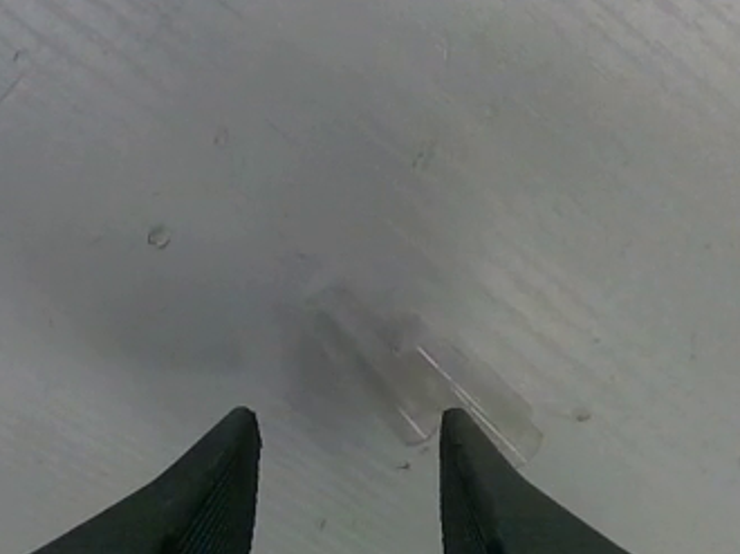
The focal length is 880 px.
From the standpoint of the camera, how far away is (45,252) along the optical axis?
15.3 centimetres

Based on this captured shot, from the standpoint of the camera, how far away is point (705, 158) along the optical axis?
148mm

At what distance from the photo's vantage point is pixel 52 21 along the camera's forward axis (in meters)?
0.138

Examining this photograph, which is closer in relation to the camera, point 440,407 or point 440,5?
point 440,5

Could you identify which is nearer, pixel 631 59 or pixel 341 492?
pixel 631 59

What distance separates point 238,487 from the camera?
12.9cm

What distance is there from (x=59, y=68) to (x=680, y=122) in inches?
3.99

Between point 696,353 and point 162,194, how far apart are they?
4.00 inches

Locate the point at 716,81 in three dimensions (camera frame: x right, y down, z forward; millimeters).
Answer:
(57, -32, 143)

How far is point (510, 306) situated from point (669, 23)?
0.177ft

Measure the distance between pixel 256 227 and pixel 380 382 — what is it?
37 mm

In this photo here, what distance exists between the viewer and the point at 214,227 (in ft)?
0.499

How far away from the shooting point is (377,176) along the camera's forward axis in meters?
0.149

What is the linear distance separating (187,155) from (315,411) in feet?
0.176

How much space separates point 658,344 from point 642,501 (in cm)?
3.7

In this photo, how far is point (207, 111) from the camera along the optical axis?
0.473ft

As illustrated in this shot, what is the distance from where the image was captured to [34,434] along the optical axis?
16.8 cm

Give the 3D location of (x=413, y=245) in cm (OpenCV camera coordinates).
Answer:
(0.8, -0.5, 15.4)

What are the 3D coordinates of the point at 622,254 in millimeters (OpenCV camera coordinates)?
(45, -4, 155)

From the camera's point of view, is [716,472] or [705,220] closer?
[705,220]

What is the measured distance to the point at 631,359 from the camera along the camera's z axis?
163 mm
